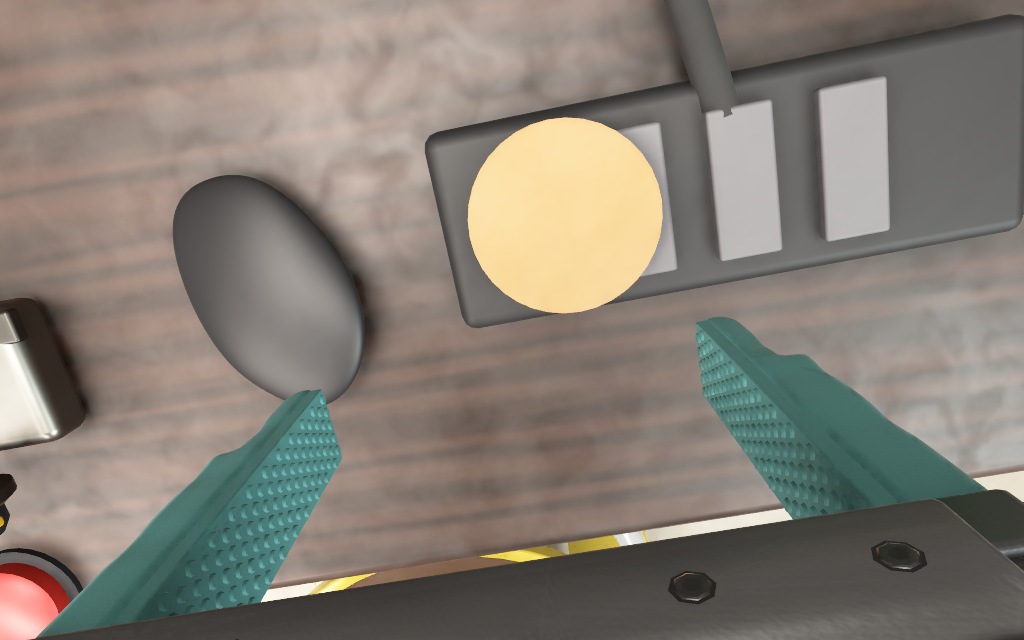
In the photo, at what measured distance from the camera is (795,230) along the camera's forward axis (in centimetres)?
29.9

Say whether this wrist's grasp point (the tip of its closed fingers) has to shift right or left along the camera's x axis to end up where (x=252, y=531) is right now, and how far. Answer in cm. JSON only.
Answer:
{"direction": "left", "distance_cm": 5.5}

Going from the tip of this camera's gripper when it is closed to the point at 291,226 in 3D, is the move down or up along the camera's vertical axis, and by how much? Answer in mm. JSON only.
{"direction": "up", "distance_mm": 69}

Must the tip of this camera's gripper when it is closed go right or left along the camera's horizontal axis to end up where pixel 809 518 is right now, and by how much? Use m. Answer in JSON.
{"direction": "right", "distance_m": 0.034}

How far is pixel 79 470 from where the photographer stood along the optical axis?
37.6cm

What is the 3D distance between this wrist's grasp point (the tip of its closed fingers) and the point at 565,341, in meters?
0.167

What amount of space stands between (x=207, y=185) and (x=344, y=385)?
124 mm

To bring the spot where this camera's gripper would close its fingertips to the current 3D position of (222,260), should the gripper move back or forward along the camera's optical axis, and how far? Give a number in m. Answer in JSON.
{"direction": "forward", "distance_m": 0.130}

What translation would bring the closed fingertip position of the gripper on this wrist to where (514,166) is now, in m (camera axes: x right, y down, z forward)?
(0.001, -0.091, 0.094)

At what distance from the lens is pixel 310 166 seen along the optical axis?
0.323m

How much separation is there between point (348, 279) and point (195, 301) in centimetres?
8.5

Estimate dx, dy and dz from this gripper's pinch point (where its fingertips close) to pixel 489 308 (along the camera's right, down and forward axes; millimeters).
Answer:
(-11, -27, 128)

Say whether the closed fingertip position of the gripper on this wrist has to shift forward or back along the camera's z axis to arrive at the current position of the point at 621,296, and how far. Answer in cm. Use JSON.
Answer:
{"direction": "forward", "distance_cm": 12.6}

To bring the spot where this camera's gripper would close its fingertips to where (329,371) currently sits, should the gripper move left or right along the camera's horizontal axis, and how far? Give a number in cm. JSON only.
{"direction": "left", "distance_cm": 9.7}

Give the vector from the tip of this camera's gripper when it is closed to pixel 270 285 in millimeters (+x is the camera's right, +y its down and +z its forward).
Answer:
(-123, -39, 129)

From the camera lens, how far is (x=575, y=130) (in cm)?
27.4

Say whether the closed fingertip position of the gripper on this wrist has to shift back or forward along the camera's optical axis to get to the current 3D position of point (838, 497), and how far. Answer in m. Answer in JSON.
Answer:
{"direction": "back", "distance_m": 0.086}

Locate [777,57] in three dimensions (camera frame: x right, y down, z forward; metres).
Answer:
(0.131, -0.129, 0.305)

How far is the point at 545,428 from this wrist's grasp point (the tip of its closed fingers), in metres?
0.185

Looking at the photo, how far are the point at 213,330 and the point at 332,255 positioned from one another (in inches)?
3.08
